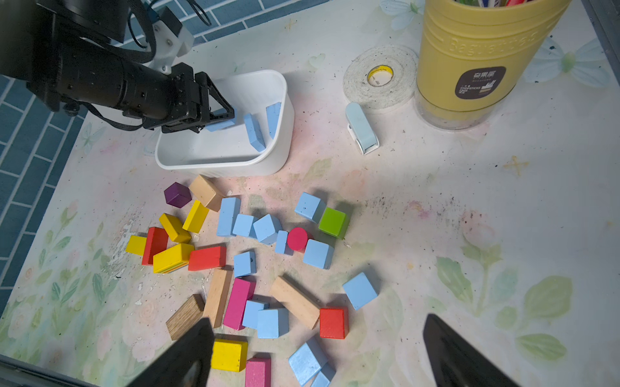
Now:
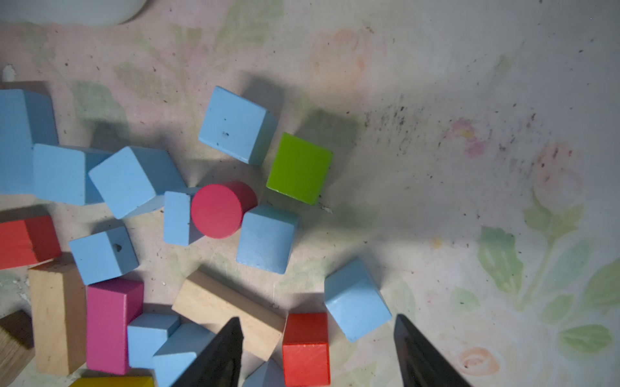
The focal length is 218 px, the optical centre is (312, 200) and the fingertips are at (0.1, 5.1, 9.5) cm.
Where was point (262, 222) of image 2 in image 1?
[316, 243]
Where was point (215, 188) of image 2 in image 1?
[298, 229]
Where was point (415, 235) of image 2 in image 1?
[397, 260]
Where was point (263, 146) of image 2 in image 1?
[318, 214]
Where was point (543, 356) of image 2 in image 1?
[509, 359]
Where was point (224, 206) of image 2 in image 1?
[301, 236]
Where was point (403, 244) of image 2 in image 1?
[390, 266]
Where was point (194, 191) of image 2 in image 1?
[289, 231]
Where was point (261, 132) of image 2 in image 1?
[318, 207]
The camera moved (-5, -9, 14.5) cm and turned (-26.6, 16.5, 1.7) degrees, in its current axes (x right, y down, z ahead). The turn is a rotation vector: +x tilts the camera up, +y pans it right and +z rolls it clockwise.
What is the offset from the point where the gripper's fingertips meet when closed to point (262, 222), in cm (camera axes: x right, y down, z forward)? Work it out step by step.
In image 1: (316, 243)
Lens distortion: small
Without the rotation = (316, 243) rotated by (26.6, -16.5, -1.7) degrees = (250, 140)
Disparity in y = 140 - 222 = -82 px
Pixels from centre = 140 - 200 = -60 px
Depth = (focal length · move down - pixels from centre · move ahead) / disparity = (218 · (-9) - (-60) · 14.5) / (-82) = (-1962 - (-870)) / (-82) = -1092 / (-82) = 13.3 cm
Right of the camera ≈ -3.1 cm
Down from the camera ≈ 1.2 cm
From the fingertips = (right, down, depth) - fingertips = (-3.1, 1.2, 13.3) - (0.1, 5.1, 9.5) = (-3.2, -3.9, 3.8) cm
Is that point where the fingertips would close? no
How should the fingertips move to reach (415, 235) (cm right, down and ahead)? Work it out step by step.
In image 1: (397, 260)
Lens distortion: small
Without the rotation = (397, 260) rotated by (26.6, -16.5, -1.7) degrees = (329, 154)
Disparity in x = 329 - 415 = -86 px
Pixels from centre = 329 - 312 = 17 px
Depth = (focal length · move right - pixels from centre · move ahead) / disparity = (218 · (-5) - 17 · 14.5) / (-86) = (-1090 - 246.5) / (-86) = -1336.5 / (-86) = 15.5 cm
Right of the camera ≈ 7.3 cm
Down from the camera ≈ 2.3 cm
From the fingertips = (right, down, depth) - fingertips = (7.3, 2.3, 15.5) - (0.1, 5.1, 9.5) = (7.2, -2.8, 6.0) cm
Is that point where the fingertips would close? no
